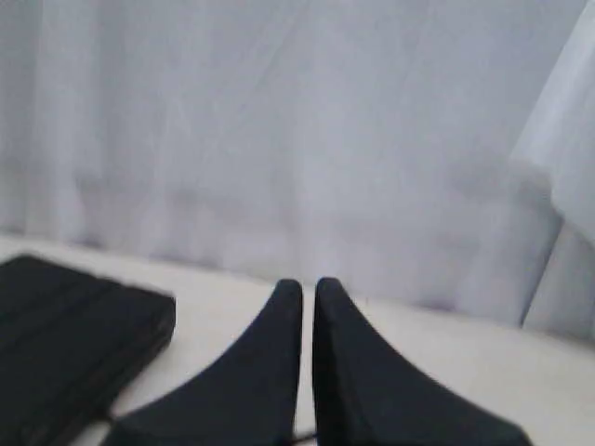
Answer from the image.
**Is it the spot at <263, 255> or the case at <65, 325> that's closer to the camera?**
Going with the case at <65, 325>.

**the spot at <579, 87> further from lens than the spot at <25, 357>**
yes

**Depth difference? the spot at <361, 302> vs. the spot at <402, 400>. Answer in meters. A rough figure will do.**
About 0.67m further away.

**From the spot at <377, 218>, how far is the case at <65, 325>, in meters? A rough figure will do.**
0.47m

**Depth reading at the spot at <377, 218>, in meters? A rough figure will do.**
0.73m.

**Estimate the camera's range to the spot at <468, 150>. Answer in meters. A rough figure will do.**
Its depth is about 0.70m.

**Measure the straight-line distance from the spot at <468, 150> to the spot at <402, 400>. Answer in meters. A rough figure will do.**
They're about 0.69m apart.

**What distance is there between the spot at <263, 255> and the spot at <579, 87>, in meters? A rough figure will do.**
That's roughly 0.52m.

